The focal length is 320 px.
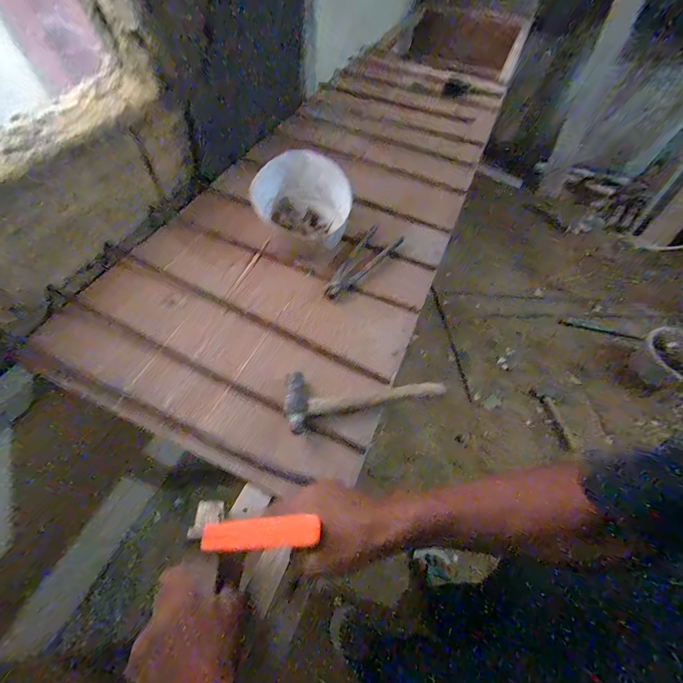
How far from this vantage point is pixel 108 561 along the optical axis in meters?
0.331

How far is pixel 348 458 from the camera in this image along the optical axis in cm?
45.4

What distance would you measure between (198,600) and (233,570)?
47 millimetres

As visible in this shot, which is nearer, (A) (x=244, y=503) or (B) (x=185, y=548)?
(B) (x=185, y=548)

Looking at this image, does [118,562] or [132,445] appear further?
[132,445]

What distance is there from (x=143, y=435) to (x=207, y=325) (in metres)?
0.198

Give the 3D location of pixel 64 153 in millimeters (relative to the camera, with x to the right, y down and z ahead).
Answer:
(-445, -302, 520)

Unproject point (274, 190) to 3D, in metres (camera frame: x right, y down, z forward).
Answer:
(-0.137, -0.308, 0.659)

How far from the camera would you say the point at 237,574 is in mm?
374

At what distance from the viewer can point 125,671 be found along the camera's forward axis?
0.258 metres

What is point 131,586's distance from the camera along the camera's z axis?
1.038 feet

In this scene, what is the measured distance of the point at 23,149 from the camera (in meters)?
0.482

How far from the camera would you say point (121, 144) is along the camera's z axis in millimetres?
583

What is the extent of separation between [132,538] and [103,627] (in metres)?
0.088

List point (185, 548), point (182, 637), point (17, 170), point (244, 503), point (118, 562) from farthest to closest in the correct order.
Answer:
1. point (17, 170)
2. point (244, 503)
3. point (185, 548)
4. point (118, 562)
5. point (182, 637)

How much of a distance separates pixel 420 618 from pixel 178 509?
0.297 m

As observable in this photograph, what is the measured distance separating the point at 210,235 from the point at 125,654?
0.635 meters

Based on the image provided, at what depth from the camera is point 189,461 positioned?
45.2 cm

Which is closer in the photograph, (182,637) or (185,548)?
(182,637)

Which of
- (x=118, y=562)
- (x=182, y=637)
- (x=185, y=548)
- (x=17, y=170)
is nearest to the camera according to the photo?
(x=182, y=637)

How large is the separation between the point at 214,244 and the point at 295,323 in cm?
25.9

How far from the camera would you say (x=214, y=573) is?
1.191 ft

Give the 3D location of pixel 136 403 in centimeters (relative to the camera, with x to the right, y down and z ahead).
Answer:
(-31.1, 9.4, 49.1)
